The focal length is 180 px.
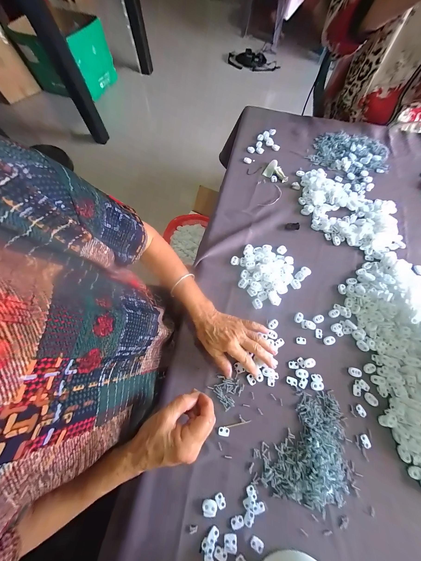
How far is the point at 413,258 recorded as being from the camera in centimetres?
41.7

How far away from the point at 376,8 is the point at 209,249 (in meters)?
0.573

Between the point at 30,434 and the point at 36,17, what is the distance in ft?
5.026

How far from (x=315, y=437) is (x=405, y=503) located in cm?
15.3

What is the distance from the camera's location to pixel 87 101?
102.6cm

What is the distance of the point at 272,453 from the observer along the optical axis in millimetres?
306

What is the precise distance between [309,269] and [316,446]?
319 millimetres

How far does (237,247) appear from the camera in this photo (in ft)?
1.419

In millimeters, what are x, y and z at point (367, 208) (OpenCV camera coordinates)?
(390, -180, 458)

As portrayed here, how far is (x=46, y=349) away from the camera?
15.2cm

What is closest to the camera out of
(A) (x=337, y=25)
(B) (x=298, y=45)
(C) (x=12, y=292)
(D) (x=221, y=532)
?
(C) (x=12, y=292)

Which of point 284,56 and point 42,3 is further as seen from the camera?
point 284,56

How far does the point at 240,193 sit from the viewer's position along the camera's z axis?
48.5 cm

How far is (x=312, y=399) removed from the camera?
1.085ft

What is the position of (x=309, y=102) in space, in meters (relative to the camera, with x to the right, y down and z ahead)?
(0.386, -0.697, 0.720)

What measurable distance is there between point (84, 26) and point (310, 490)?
2452 millimetres

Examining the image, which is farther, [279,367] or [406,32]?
[406,32]

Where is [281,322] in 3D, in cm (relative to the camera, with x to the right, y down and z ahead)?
(14.6, 8.5, 37.8)

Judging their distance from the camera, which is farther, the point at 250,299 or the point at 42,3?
the point at 42,3

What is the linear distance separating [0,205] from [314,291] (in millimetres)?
473

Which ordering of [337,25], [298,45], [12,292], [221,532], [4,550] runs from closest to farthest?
[12,292] → [4,550] → [221,532] → [337,25] → [298,45]

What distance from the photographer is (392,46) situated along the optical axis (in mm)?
448

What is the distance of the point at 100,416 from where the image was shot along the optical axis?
203mm
